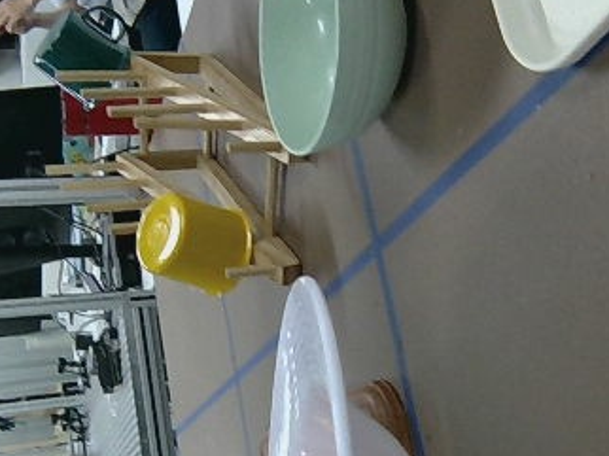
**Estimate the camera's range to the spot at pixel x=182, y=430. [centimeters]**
about 119.2 centimeters

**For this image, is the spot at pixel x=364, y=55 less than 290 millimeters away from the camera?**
no

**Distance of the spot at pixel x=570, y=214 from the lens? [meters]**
about 0.372 meters

